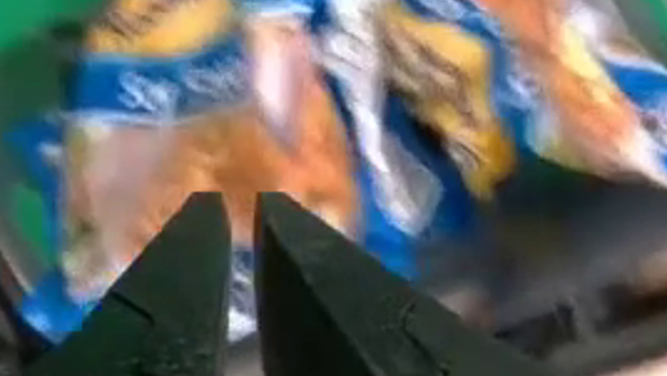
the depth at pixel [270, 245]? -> 96 millimetres or so.
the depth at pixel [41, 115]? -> 236 millimetres or so.
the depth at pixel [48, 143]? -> 234 millimetres or so.
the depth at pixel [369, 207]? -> 219 millimetres or so.
